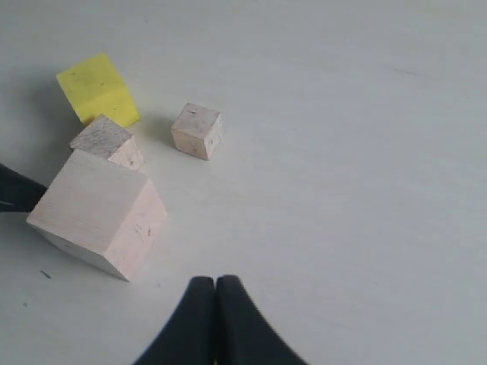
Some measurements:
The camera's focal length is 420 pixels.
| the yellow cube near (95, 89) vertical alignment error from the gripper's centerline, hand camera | Up 16 mm. |
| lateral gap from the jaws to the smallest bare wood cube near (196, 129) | Left 11 mm. |
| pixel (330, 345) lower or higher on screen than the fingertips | Lower. |
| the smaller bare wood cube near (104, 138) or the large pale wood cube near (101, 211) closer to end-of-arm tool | The large pale wood cube. |
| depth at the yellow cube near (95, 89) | 453 mm. |
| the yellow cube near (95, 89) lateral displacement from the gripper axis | Left 119 mm. |
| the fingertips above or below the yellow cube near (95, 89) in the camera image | Below. |
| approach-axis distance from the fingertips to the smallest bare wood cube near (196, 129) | 332 mm. |
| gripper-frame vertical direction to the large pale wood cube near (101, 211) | Down. |
